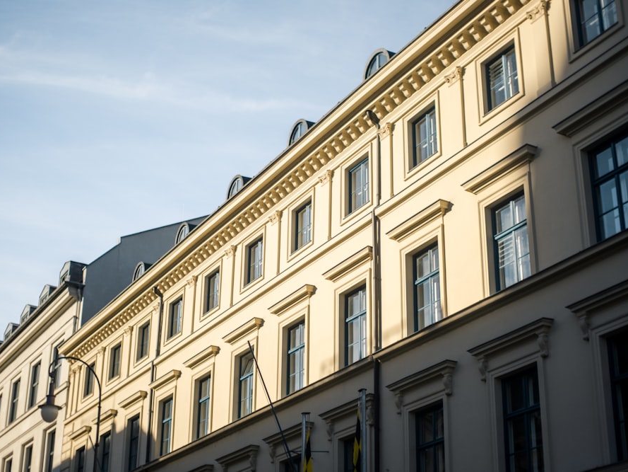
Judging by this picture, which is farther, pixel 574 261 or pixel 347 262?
pixel 347 262

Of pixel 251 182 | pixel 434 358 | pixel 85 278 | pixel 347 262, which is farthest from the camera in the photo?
pixel 85 278

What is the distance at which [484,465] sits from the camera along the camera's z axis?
65.2 ft

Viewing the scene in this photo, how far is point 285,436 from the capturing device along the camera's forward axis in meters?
27.1

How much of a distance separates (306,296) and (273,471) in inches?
193

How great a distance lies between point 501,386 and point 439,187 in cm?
563

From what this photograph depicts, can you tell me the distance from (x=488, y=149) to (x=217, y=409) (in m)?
13.6

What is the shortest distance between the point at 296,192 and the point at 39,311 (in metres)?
25.0

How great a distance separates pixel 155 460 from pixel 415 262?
14.6m

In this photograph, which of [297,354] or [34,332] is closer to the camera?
[297,354]

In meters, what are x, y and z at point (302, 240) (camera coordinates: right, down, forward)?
(-0.34, 0.15, 29.83)

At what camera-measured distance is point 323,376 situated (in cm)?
2630

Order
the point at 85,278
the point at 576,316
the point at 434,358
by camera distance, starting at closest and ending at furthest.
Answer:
the point at 576,316 < the point at 434,358 < the point at 85,278

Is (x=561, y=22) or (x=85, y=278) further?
(x=85, y=278)

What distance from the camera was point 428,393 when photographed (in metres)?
22.1

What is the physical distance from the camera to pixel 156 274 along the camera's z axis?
37.9 m

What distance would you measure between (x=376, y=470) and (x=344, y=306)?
5059mm

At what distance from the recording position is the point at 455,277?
22452 millimetres

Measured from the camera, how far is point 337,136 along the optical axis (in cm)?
2842

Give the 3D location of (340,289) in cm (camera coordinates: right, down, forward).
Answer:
(70, 143, 2668)

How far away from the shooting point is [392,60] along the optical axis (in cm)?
2601

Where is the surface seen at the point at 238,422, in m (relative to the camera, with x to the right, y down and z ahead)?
(-2.24, 5.52, 29.64)

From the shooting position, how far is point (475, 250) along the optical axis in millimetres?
22098
